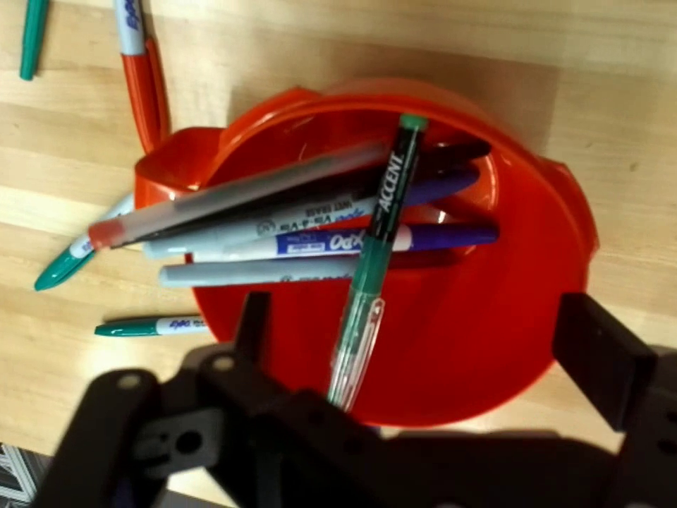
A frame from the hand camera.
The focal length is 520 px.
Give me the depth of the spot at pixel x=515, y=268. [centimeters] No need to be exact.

23 cm.

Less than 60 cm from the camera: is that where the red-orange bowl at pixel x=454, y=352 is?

Yes.

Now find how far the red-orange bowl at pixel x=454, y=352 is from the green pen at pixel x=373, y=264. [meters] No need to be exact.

0.10 m.

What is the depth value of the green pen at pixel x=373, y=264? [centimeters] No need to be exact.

18 cm.

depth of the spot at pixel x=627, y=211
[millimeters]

232 mm.

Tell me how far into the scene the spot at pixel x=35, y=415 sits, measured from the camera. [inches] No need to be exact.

17 in.

